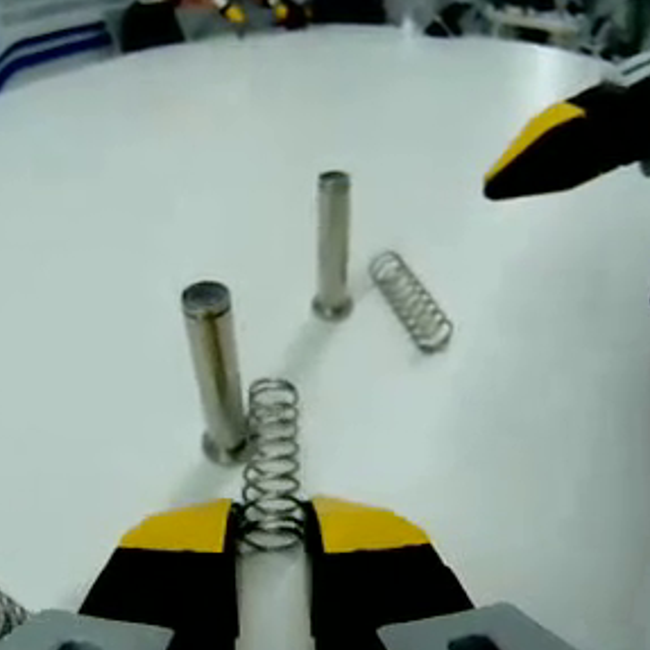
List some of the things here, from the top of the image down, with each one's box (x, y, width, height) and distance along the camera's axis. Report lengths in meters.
1. metal pin: [313, 170, 40, 152]; 0.189 m
2. metal pin: [181, 281, 68, 183]; 0.109 m

